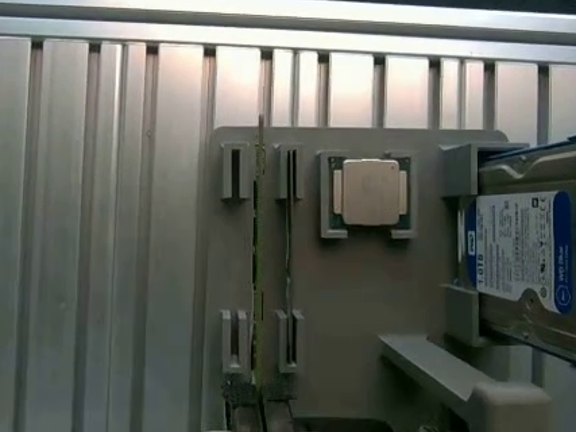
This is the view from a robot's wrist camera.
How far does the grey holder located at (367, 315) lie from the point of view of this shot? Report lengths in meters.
0.369m
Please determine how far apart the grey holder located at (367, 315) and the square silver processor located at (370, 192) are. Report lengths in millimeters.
84mm
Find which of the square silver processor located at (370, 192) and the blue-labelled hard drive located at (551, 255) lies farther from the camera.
the square silver processor
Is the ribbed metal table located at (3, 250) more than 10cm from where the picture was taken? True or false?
true
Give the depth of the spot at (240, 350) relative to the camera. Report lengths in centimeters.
34.0cm
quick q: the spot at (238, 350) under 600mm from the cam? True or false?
true
